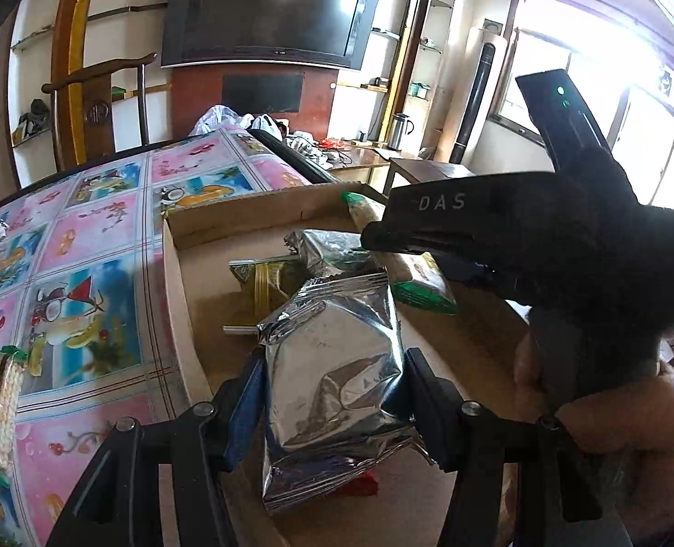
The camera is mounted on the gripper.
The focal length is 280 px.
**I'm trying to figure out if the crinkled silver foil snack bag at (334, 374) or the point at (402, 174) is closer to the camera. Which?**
the crinkled silver foil snack bag at (334, 374)

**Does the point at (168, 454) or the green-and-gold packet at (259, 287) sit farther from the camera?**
the green-and-gold packet at (259, 287)

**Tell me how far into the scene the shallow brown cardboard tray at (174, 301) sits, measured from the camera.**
0.152 metres

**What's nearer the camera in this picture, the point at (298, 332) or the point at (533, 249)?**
the point at (533, 249)

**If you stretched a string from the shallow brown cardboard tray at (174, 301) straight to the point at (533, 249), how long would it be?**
0.179 metres

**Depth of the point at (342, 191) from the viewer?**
0.284 metres

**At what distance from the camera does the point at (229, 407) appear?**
0.074 metres

